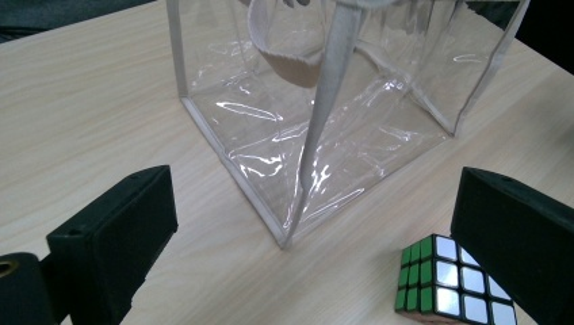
How far is the spot at pixel column 43, row 239 from where the picture was taken? -> Around 24.2 cm.
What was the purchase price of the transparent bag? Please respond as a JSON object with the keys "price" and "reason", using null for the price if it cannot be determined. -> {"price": null, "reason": "The purchase price cannot be determined from the photo."}
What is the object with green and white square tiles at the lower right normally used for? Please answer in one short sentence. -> It is a puzzle that is solved by rotating its layers until each face shows a single colour.
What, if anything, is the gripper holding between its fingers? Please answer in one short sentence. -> The gripper is not holding anything.
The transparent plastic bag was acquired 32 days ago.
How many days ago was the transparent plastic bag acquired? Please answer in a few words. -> 32 days ago.
